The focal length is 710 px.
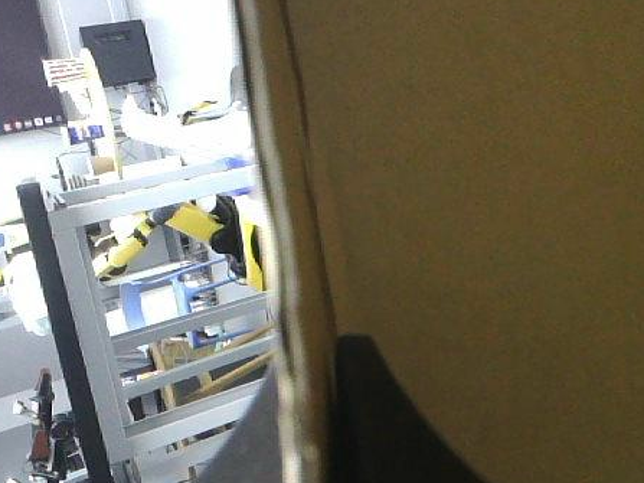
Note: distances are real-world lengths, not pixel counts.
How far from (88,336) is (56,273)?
0.17m

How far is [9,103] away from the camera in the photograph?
5.52m

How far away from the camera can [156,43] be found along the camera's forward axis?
543.2cm

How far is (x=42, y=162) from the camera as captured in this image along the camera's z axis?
220.51 inches

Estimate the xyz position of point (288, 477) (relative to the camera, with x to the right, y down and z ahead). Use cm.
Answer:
(-0.4, 2.5, 7.9)

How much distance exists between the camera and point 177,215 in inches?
147.21

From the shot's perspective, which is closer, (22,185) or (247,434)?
(247,434)

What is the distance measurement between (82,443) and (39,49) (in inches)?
181.16

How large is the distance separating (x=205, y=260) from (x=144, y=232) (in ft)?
4.22

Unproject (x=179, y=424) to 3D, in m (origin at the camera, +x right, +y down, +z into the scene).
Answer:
(-0.346, 0.443, 1.758)

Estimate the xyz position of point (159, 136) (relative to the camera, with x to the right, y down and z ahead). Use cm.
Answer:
(-58.7, -38.0, 255.2)

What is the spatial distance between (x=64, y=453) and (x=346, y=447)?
234.0 cm

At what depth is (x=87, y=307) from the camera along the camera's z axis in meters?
1.71

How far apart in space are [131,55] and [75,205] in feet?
14.36

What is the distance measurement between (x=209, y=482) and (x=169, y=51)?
5405 mm

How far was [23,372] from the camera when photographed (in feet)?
18.77

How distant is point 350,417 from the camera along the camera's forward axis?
0.305 feet

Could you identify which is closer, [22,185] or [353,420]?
[353,420]

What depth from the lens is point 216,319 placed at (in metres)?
2.80

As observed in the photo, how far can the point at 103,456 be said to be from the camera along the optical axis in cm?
172.8
